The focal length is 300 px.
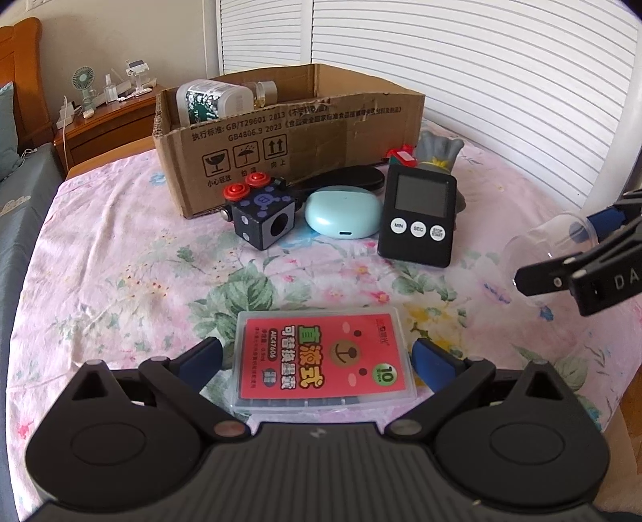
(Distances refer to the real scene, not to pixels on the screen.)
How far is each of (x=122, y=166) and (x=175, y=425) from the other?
1.199 feet

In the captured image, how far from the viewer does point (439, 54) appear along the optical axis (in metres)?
0.42

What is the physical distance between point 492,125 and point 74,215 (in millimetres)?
639

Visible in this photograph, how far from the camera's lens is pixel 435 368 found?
0.11m

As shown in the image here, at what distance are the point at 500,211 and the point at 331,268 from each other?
18.6 cm

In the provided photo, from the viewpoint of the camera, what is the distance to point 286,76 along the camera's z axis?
0.40 m

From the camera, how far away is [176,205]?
22.1 centimetres

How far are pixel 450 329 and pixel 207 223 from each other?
19.1cm

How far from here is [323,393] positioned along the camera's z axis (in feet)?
0.42

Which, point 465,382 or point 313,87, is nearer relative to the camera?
point 465,382

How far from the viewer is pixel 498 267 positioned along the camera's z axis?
0.650ft

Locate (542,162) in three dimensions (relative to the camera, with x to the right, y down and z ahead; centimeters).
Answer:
(38.7, -18.3, 37.7)

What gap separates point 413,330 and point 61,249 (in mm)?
303

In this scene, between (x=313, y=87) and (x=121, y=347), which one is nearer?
(x=121, y=347)

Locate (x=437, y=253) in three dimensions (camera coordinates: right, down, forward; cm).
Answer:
(8.2, -1.1, 19.2)

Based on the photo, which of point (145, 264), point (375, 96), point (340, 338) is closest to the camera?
point (340, 338)

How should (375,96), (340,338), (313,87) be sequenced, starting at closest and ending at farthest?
(340,338) < (375,96) < (313,87)

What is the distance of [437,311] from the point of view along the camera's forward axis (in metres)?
0.17

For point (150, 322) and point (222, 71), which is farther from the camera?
point (222, 71)

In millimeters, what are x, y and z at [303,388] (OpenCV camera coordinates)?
(-6, 55, 130)

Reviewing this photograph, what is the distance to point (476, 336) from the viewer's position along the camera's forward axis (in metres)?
0.16

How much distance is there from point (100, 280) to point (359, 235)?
0.643ft

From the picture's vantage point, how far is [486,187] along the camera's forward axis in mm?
277
